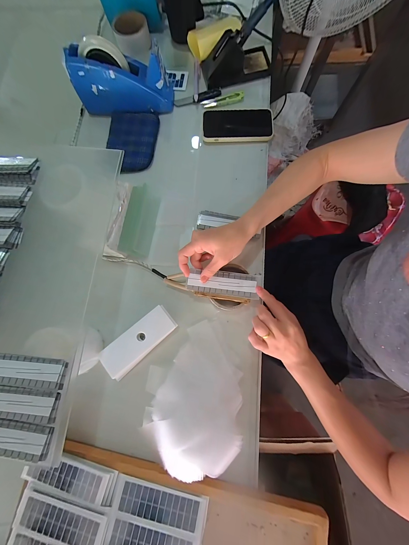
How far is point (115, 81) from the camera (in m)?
0.40
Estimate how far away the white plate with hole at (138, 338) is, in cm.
37.1
